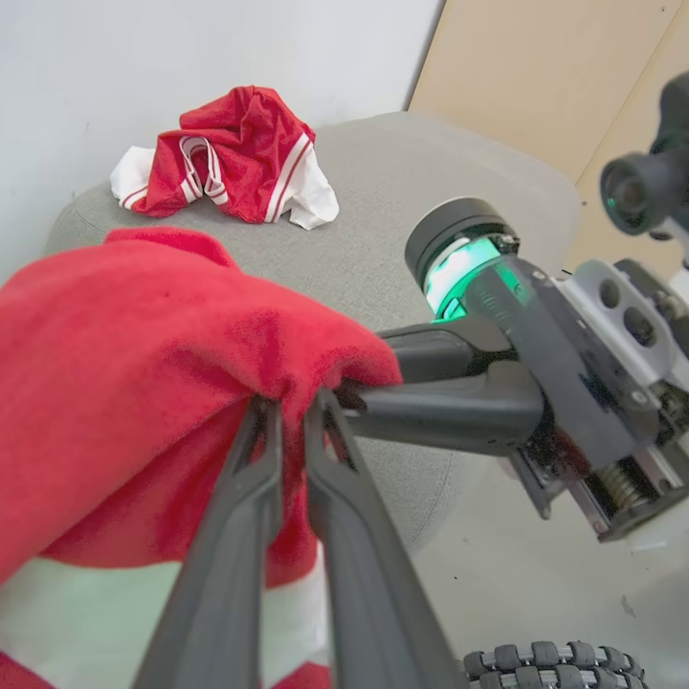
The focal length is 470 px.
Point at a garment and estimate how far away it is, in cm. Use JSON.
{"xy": [236, 156], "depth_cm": 51.7}
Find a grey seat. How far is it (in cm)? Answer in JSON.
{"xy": [402, 161], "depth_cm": 75.1}
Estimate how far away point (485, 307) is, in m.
0.157
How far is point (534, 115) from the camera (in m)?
1.400
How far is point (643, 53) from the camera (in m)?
1.175
